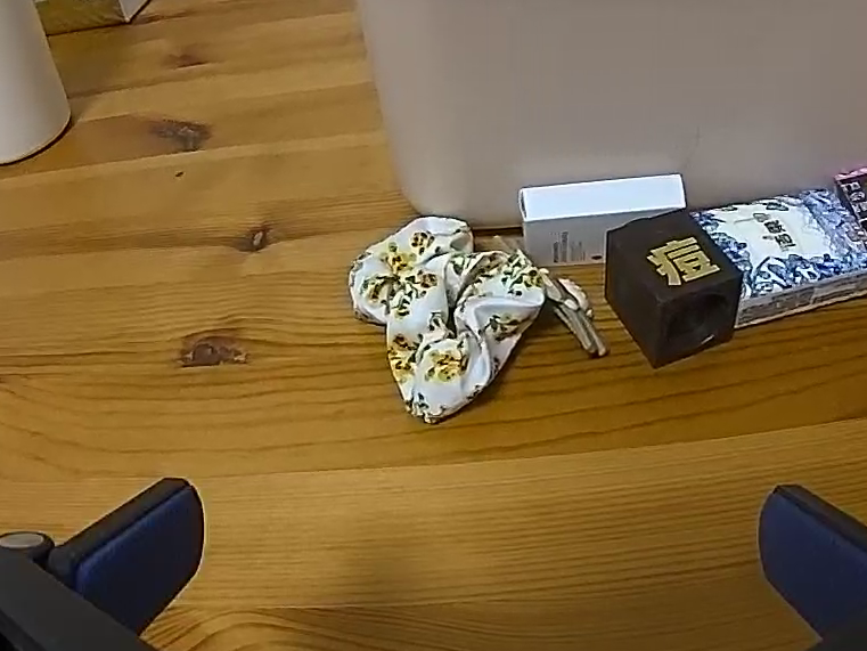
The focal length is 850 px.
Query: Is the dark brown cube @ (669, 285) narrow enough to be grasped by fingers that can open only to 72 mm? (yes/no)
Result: Yes
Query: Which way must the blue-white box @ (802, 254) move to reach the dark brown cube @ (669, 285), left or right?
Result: Left
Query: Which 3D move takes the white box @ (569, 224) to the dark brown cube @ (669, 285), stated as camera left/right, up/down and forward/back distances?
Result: 29 mm right, 22 mm down, 33 mm back
